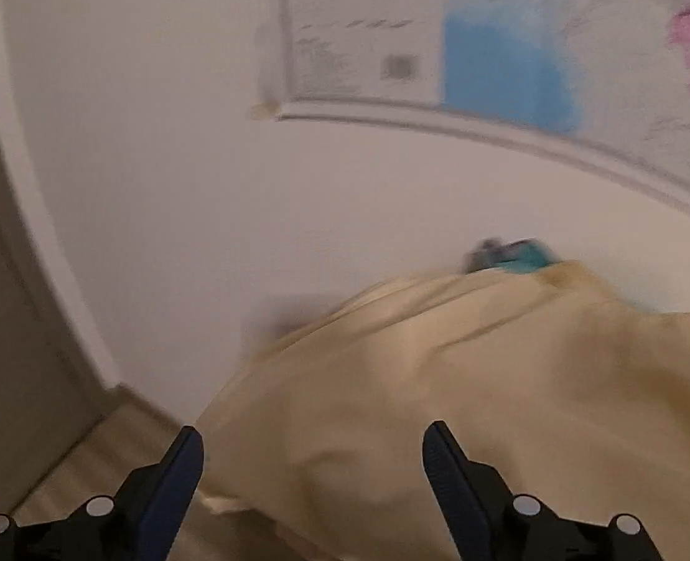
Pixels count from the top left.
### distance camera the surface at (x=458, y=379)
173 millimeters

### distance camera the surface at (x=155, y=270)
621 millimeters

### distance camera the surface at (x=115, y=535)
55 millimeters

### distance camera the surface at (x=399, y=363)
189 millimeters

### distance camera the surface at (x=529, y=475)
129 millimeters

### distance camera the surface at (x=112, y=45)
426 millimeters

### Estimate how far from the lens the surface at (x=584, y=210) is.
273 millimeters

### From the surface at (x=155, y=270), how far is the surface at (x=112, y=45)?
403 millimeters

